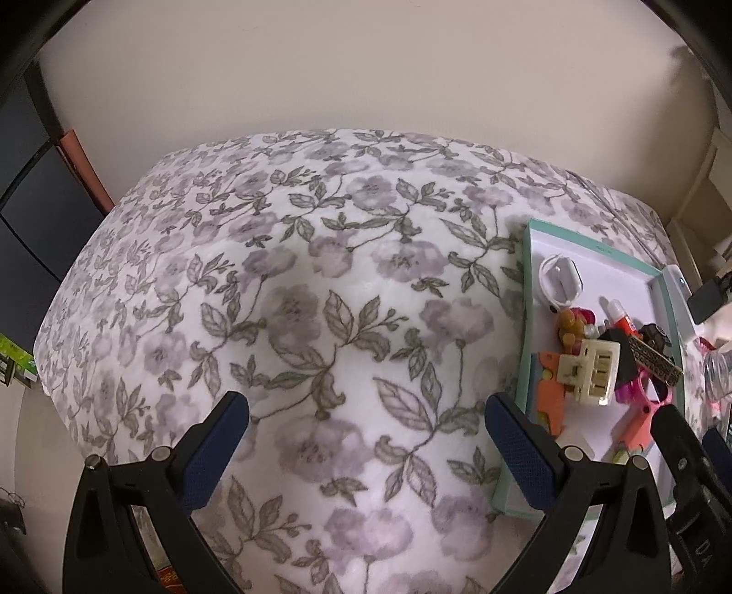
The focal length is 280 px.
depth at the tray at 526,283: 23.5 cm
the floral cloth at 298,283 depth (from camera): 28.1 cm
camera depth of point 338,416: 21.3 cm
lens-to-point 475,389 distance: 21.2 cm
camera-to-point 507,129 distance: 35.9 cm
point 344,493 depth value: 18.2 cm
